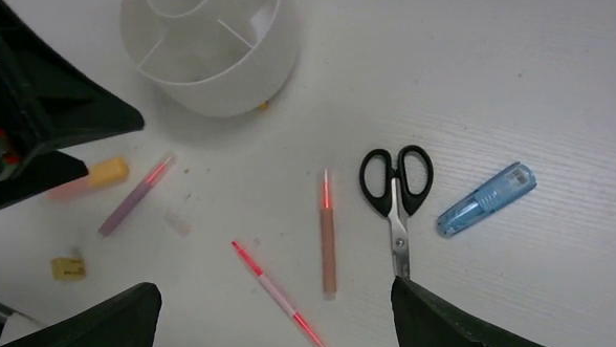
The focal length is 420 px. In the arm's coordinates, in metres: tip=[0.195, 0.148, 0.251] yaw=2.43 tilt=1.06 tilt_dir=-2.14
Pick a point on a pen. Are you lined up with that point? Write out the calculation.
Pen: pixel (277, 293)
Going straight down, the gripper lands at: (347, 298)
Offset right in the image ~ -0.063 m
Offset up in the image ~ 0.006 m
Image right, in the arm's axes = (cos(yaw), sin(yaw)) = (cos(2.43), sin(2.43)) = (-0.757, 0.653)
Image up, in the arm's axes = (-sin(yaw), cos(yaw)) = (-0.653, -0.757)
Move = offset right * image right + offset up * image up = -0.063 * (-0.757, 0.653) + 0.006 * (-0.653, -0.757) = (0.044, -0.046) m
Goal = tip + move = (0.195, 0.148) + (0.044, -0.046) = (0.239, 0.102) m
Length of the move = sqrt(0.044**2 + (-0.046)**2) = 0.064 m
Lined up (within 0.02 m)? 0.064 >= 0.02, so no
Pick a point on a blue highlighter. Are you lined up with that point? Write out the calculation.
Blue highlighter: pixel (513, 180)
Going straight down, the gripper lands at: (347, 298)
Offset right in the image ~ 0.142 m
Offset up in the image ~ 0.093 m
Image right, in the arm's axes = (cos(yaw), sin(yaw)) = (cos(2.43), sin(2.43)) = (-0.757, 0.653)
Image up, in the arm's axes = (-sin(yaw), cos(yaw)) = (-0.653, -0.757)
Move = offset right * image right + offset up * image up = 0.142 * (-0.757, 0.653) + 0.093 * (-0.653, -0.757) = (-0.168, 0.022) m
Goal = tip + move = (0.195, 0.148) + (-0.168, 0.022) = (0.027, 0.170) m
Length of the move = sqrt((-0.168)**2 + 0.022**2) = 0.169 m
Lined up (within 0.02 m)? 0.169 >= 0.02, so no
